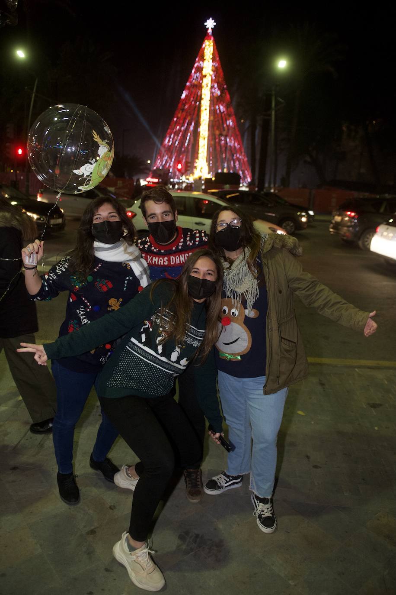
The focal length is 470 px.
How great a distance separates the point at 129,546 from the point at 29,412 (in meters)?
1.63

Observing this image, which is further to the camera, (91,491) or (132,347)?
(91,491)

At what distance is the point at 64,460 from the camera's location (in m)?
3.04

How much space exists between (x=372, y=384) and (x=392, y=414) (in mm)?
659

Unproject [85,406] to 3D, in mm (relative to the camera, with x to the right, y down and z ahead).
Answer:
(-1027, 995, 4293)

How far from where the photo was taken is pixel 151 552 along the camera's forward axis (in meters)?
2.54

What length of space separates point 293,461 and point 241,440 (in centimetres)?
74

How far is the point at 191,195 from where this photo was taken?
12.8 meters

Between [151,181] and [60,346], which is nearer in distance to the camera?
[60,346]

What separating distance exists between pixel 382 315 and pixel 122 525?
5899 millimetres

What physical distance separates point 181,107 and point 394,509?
48960 mm

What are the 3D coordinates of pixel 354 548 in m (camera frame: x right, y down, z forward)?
(0.91, 1.46, 2.74)

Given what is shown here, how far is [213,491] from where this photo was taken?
3.20 meters

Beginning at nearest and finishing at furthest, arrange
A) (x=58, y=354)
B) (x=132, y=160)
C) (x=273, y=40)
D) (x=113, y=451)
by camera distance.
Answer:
(x=58, y=354) → (x=113, y=451) → (x=273, y=40) → (x=132, y=160)

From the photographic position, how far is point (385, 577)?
2.54m

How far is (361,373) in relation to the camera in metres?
5.30

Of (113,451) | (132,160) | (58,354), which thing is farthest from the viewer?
(132,160)

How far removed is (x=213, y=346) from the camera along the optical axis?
289cm

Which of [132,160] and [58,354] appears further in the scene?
[132,160]

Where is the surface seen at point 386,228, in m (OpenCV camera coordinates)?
(3.98, -1.44, 9.92)

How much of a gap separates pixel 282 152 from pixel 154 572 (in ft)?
186

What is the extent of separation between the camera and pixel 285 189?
28719mm

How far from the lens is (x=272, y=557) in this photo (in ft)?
8.74
